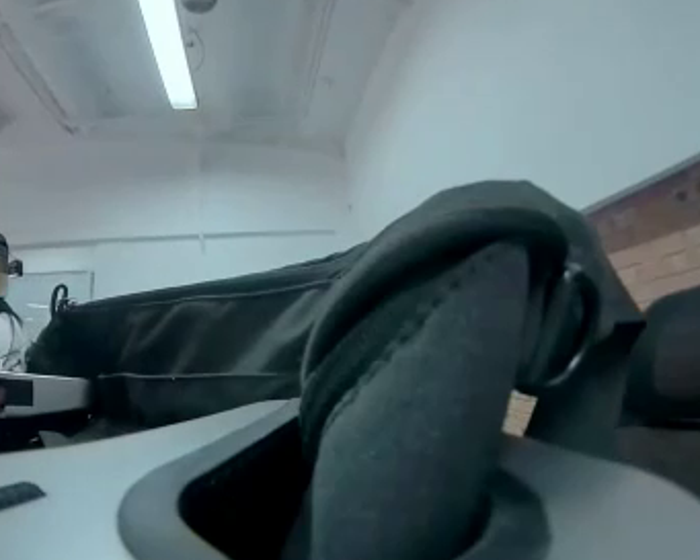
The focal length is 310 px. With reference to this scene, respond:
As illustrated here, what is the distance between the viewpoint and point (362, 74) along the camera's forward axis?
2.073 metres

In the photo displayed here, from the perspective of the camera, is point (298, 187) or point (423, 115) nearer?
point (423, 115)

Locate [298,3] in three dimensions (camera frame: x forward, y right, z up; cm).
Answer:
(147.7, -30.6, 170.1)

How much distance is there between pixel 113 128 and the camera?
91.19 inches

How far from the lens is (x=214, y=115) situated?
240.9 cm

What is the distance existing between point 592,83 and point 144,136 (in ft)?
10.890

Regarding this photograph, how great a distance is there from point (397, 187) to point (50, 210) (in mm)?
3067

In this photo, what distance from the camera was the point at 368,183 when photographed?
2.412 m

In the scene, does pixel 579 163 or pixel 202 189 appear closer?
pixel 579 163

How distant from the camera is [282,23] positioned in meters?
1.617

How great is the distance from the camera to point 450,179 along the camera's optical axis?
1.387 meters

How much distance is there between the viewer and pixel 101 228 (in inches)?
88.65

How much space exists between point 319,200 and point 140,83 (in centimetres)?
191.0

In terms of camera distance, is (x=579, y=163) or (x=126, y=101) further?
(x=126, y=101)

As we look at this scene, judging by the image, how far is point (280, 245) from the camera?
267.5cm

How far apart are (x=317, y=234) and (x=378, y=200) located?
0.749 meters

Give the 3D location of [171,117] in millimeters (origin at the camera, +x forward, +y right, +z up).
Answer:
(2468, -1706, 1532)
